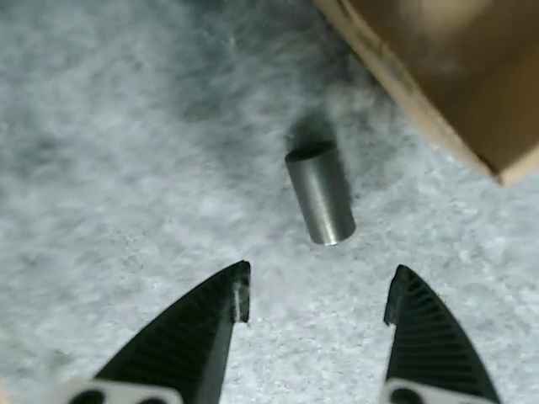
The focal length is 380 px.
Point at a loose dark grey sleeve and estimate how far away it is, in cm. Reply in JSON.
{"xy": [320, 194], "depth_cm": 13.3}
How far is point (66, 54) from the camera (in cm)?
12.4
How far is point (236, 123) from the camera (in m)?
0.136
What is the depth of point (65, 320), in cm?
16.3
